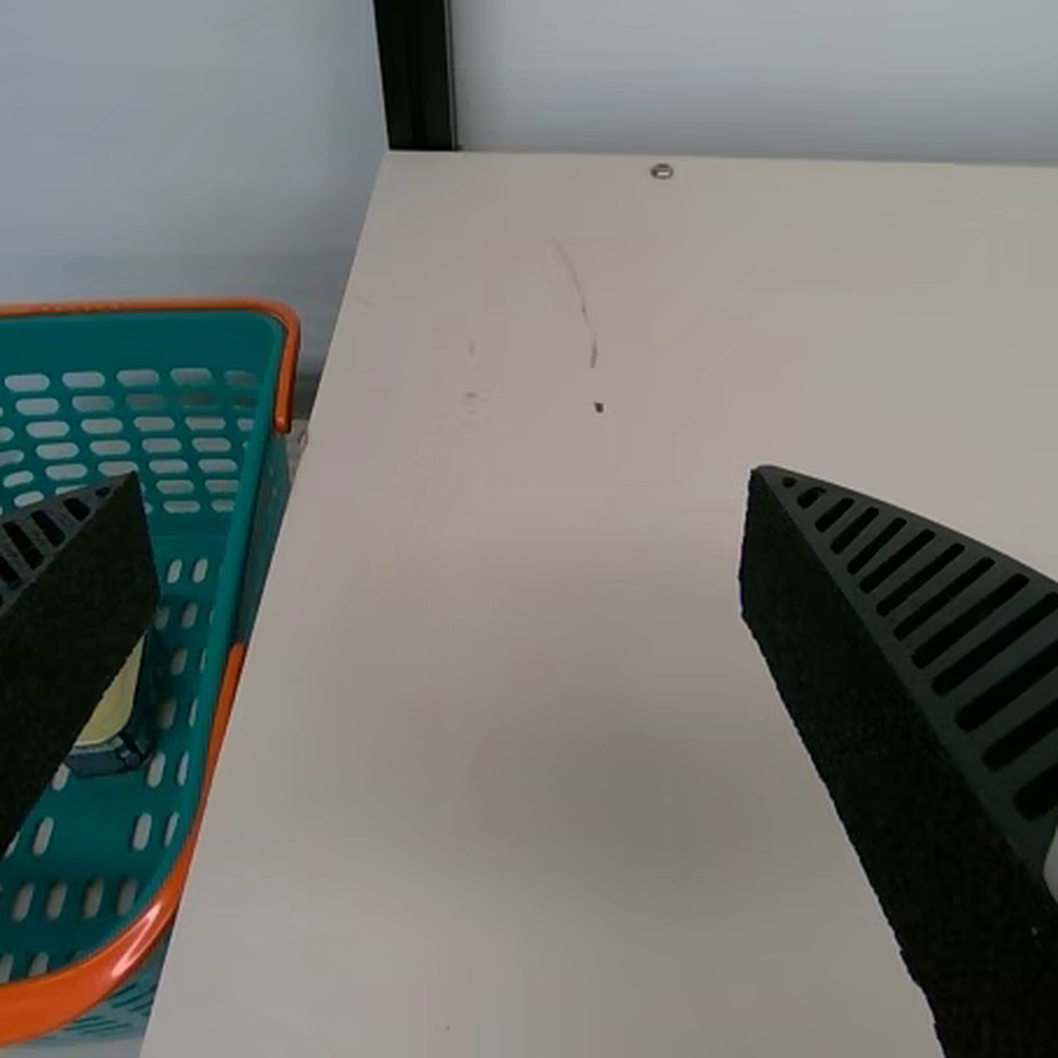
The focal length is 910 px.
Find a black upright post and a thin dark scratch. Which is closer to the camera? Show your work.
Black upright post: at (413, 43), depth ≈ 51.4 cm
Thin dark scratch: at (579, 287), depth ≈ 46.2 cm
Comparison: 46.2 < 51.4
Answer: thin dark scratch
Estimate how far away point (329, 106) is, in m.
0.591
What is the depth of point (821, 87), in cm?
55.9
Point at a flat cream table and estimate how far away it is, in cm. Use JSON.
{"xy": [506, 683], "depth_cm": 31.5}
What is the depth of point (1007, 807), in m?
0.071
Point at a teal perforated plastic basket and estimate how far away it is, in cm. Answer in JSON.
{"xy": [201, 502], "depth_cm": 63.8}
